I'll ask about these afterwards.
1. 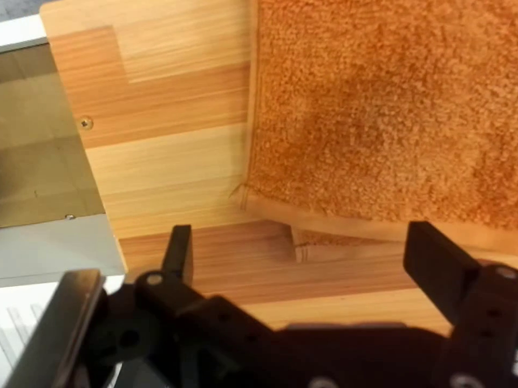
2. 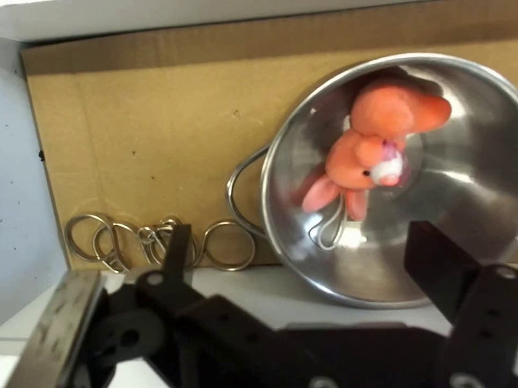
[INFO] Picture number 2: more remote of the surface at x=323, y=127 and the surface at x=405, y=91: The surface at x=323, y=127
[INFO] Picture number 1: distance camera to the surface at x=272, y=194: 21.8 cm
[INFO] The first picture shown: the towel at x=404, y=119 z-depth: 20.3 cm
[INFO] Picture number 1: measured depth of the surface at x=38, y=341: 8.2 cm
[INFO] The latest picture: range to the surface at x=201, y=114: 23.0 cm
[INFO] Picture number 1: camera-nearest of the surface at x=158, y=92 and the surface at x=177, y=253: The surface at x=177, y=253
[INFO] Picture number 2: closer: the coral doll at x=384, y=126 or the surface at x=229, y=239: The coral doll at x=384, y=126
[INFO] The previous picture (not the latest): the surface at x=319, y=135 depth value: 20.8 cm
